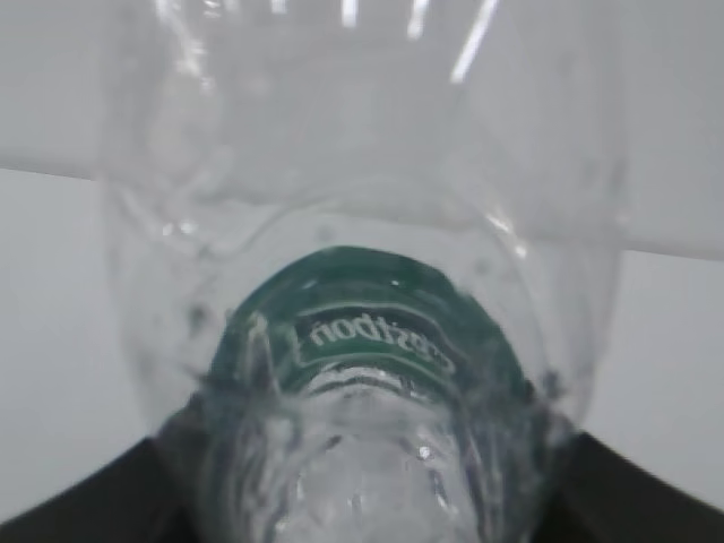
lens-to-point (670, 268) distance = 42.1 centimetres
camera depth of point (15, 420) = 30.3 centimetres
farther of point (50, 170) and point (612, 342) = Point (50, 170)
point (708, 187) depth from viewpoint = 42.0 centimetres
point (50, 438) depth = 29.6 centimetres
